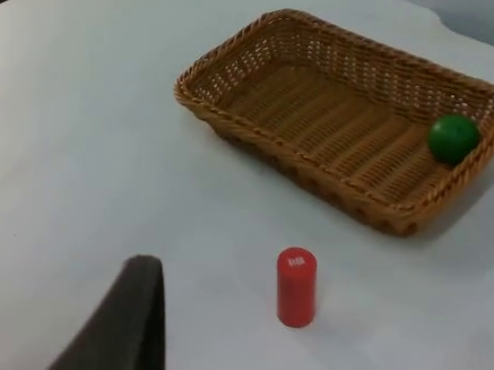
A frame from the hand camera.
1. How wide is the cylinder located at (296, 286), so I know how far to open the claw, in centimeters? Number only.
2.8
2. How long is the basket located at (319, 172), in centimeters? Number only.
30.2
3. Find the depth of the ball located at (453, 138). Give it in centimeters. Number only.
60.8
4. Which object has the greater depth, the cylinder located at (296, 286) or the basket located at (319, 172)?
basket
